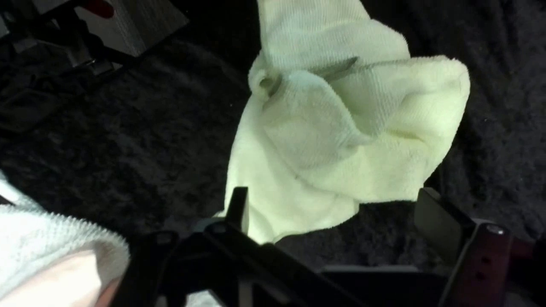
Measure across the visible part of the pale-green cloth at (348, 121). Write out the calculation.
Actual size ~ 18.2 cm
Edge pixels: (327, 228), (369, 16)
Size in the image = sqrt((369 - 327)**2 + (228 - 16)**2) = 216 px
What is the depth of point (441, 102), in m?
0.23
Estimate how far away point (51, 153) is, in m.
0.29
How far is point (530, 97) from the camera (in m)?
0.26
